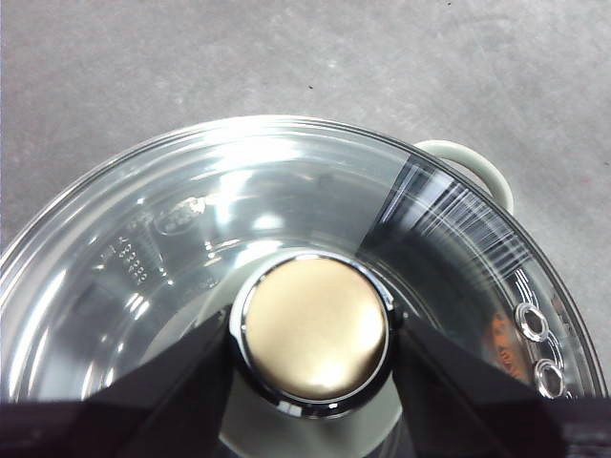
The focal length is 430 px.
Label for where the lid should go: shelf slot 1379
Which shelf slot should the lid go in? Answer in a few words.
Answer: Shelf slot 1379
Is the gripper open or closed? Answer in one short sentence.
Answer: The gripper looks partly open, with its dark fingers on either side of the knob.
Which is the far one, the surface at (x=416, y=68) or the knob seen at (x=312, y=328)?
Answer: Comparing the knob seen at (x=312, y=328) and the surface at (x=416, y=68), the more distant object is the surface at (x=416, y=68).
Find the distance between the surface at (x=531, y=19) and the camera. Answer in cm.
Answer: In camera coordinates, the surface at (x=531, y=19) has a depth of 52.3 centimetres.
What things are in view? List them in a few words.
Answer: Glass lid, knob, pale loop-shaped handle, dark gripper fingers, grey surface
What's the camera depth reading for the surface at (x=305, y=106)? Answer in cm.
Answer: Seen from the camera, the surface at (x=305, y=106) lies at a depth of 41.7 centimetres.
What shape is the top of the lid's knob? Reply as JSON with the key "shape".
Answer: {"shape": "round"}
